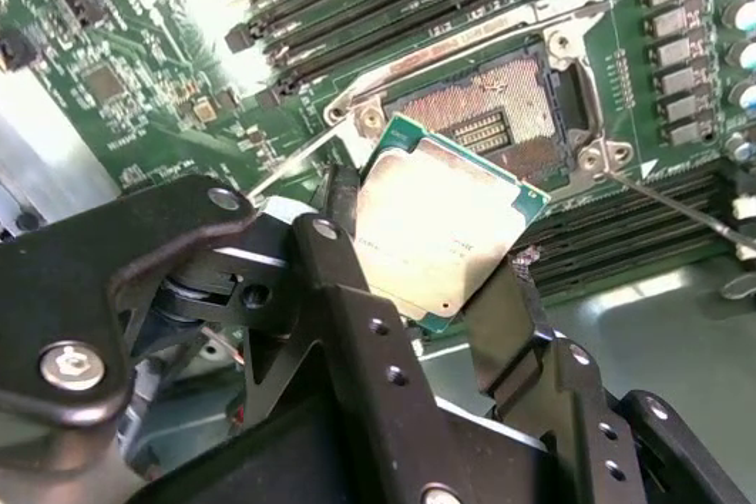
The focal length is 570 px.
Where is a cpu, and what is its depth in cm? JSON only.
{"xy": [443, 228], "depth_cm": 14.4}
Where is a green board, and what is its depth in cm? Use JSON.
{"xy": [140, 20], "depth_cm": 19.3}
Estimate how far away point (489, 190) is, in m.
0.139
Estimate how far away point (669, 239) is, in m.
0.235
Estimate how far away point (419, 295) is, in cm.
15.7
